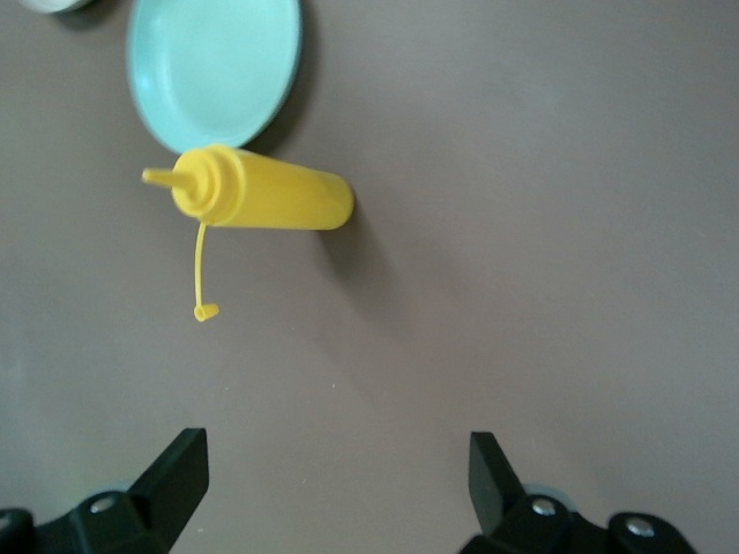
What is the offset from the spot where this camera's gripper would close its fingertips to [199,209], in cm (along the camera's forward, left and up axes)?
(8.5, 8.6, 9.9)

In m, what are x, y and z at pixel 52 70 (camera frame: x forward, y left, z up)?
(0.529, 0.382, 0.249)

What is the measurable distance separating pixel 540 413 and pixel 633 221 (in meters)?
0.148

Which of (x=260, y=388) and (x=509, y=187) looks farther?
(x=260, y=388)

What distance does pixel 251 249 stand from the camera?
16.74 inches

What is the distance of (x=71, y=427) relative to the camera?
0.586 meters

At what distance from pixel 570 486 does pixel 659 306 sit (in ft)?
0.467

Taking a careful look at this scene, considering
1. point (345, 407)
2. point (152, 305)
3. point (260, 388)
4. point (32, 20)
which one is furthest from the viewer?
point (32, 20)

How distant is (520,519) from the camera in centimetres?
9.9

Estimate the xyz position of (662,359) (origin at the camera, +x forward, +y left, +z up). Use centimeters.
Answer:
(28.7, -18.8, -5.2)

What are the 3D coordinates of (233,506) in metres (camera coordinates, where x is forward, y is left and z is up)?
(0.470, 0.147, -0.241)

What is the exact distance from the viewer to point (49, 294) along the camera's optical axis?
0.578m

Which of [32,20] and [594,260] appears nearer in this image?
[594,260]

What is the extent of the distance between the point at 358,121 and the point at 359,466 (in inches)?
11.68

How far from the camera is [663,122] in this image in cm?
27.5

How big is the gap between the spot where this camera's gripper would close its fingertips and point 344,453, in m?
0.256

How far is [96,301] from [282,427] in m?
0.293

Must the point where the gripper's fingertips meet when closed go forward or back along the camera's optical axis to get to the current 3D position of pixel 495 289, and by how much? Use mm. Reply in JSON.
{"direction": "forward", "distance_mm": 165}

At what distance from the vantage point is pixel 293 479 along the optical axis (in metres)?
0.430

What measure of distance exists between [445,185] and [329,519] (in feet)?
1.052

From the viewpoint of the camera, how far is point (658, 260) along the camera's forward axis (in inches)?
11.13

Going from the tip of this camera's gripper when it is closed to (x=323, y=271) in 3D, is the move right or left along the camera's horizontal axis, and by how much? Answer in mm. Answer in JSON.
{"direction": "left", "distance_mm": 31}

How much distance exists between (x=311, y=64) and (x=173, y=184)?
0.200m

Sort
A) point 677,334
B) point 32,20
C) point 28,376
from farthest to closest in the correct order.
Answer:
point 28,376, point 32,20, point 677,334

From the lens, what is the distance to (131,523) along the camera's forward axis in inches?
3.93

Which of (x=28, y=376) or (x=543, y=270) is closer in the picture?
(x=543, y=270)

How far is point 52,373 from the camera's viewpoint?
1.943 feet
